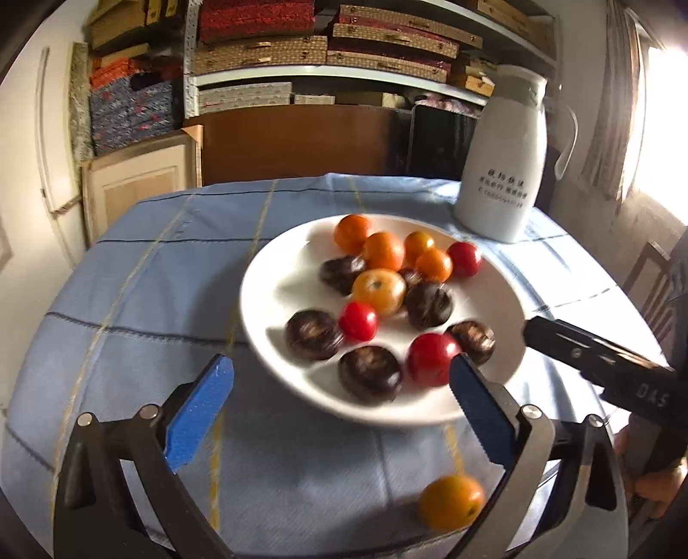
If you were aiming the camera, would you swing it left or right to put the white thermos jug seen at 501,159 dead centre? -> right
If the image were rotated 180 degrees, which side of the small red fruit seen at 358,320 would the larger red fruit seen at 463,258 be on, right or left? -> left
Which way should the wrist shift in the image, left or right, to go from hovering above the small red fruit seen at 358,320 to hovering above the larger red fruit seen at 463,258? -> right
